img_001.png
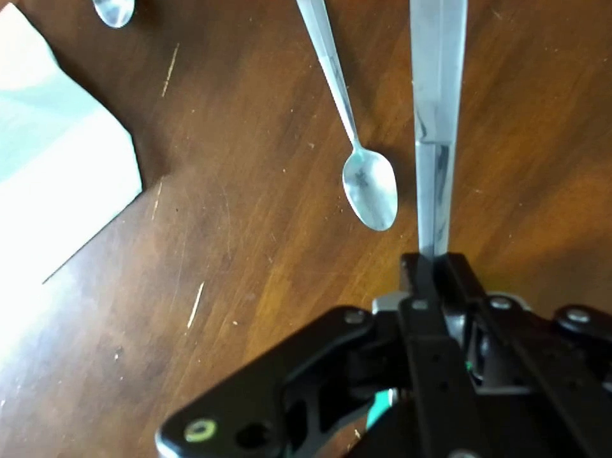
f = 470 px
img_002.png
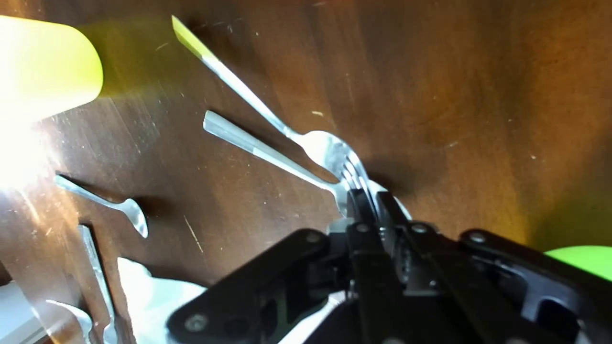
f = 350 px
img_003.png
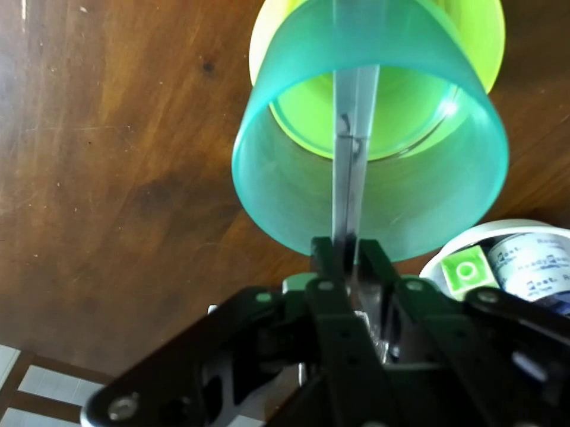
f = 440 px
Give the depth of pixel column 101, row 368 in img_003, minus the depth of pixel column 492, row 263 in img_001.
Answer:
0.333 meters
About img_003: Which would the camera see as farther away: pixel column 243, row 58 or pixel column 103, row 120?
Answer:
Pixel column 103, row 120
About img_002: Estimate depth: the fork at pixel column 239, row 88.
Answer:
0.234 meters
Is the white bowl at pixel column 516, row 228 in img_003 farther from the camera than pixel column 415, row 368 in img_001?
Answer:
Yes
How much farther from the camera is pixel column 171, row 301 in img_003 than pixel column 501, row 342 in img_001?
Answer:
0.382 meters
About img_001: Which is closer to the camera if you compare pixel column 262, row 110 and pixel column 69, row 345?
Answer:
Pixel column 262, row 110
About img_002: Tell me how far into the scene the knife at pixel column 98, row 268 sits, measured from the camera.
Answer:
0.380 meters
